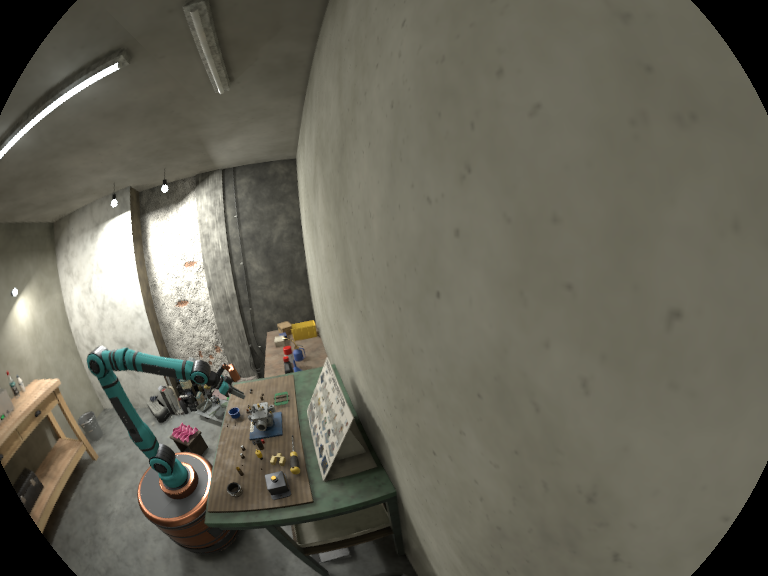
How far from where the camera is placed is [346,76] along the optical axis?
0.420 meters

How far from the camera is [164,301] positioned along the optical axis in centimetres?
208.5

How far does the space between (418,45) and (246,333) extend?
9.528 feet

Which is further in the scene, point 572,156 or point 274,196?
point 274,196

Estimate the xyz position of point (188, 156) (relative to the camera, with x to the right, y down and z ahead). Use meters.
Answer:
(-1.655, -1.113, 1.493)

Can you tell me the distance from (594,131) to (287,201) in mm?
2727

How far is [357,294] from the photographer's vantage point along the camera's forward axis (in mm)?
609

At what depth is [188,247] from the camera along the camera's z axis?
6.934 ft

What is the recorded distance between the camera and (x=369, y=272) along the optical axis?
0.485 meters

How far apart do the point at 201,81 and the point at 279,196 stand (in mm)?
1695

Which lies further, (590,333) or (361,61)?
(361,61)

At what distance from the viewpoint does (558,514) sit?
0.367 ft

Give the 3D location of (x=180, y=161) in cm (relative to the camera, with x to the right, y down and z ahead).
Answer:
(-178.2, -110.8, 151.9)

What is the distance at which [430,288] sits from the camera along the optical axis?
0.277 metres

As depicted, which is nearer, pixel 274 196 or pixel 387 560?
pixel 387 560

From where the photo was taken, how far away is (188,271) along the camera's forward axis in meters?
2.161

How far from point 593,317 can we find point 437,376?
214 millimetres

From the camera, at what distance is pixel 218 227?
2185 millimetres

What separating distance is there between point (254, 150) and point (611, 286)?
2515 millimetres

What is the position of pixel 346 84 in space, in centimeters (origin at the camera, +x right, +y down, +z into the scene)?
(-8.2, -44.7, 42.9)

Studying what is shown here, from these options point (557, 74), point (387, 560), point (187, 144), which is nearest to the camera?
point (557, 74)

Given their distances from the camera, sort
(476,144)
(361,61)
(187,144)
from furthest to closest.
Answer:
(187,144), (361,61), (476,144)

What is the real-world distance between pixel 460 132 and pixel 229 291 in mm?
2760
